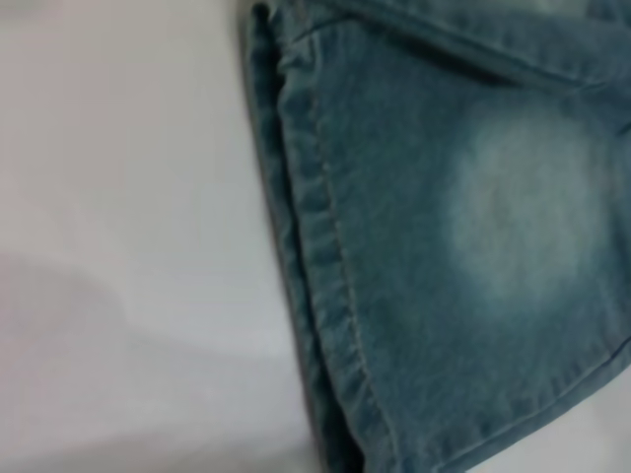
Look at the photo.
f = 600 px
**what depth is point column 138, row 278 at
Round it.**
16 centimetres

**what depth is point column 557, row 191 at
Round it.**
32 centimetres

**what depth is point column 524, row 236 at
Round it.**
30 centimetres

